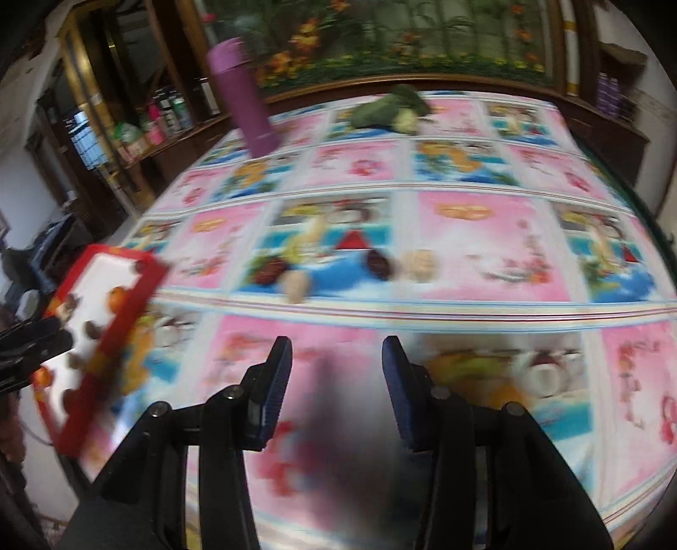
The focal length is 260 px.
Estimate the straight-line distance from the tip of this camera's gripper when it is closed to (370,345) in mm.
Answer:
30

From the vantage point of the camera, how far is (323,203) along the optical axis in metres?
0.26

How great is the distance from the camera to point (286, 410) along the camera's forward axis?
135mm

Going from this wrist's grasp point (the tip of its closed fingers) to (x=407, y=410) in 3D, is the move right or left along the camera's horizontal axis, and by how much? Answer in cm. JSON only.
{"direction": "right", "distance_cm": 2.1}

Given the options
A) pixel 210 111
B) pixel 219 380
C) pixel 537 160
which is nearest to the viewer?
pixel 219 380

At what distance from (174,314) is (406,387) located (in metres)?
0.21

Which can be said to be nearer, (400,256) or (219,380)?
(219,380)

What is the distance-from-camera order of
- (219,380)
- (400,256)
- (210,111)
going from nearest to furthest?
(219,380), (400,256), (210,111)

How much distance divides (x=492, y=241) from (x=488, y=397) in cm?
12.2

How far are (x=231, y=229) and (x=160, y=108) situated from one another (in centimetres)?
182.1

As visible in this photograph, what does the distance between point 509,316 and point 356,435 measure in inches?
4.62

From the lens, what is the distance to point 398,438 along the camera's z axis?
0.370 feet

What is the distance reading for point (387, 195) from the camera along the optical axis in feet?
0.80

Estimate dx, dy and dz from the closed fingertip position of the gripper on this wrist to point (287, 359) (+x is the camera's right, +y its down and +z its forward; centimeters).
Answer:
(-2.2, -0.2, -2.1)

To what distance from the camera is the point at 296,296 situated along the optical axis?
7.02 inches

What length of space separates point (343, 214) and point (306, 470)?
8.15 inches

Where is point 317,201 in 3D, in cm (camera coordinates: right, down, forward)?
(-1.9, -8.1, 26.3)

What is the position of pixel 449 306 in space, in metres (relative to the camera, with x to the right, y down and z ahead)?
(0.073, 0.017, 0.155)

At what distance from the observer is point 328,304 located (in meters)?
0.18

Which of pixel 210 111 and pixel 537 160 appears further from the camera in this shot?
pixel 210 111

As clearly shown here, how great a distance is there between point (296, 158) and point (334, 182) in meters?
0.12

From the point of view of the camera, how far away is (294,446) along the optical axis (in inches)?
4.73

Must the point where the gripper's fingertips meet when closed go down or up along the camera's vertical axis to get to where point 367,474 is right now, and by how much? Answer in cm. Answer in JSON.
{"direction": "down", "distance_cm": 6.1}

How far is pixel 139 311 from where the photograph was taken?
0.22m

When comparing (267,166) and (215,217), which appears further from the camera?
(267,166)

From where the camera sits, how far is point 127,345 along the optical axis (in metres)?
0.20

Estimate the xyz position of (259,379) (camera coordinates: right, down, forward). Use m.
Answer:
(-0.027, 0.035, 0.085)
